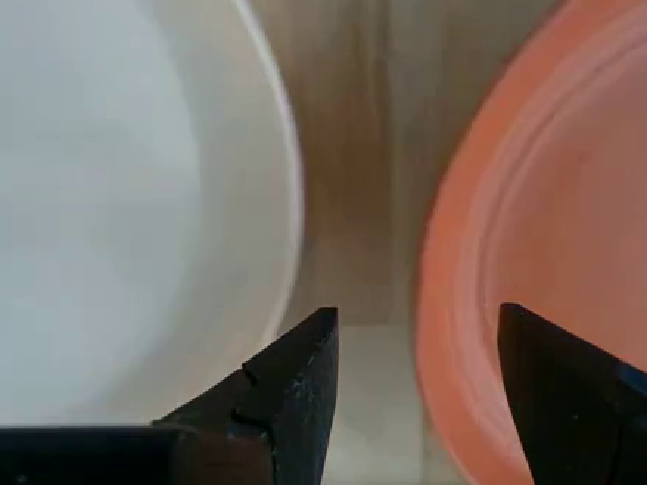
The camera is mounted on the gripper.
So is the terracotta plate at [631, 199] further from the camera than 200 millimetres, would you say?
no

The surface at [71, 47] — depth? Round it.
13 centimetres

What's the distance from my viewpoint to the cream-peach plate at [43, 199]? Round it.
14 centimetres

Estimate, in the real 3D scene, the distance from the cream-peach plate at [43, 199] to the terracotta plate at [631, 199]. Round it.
17 centimetres

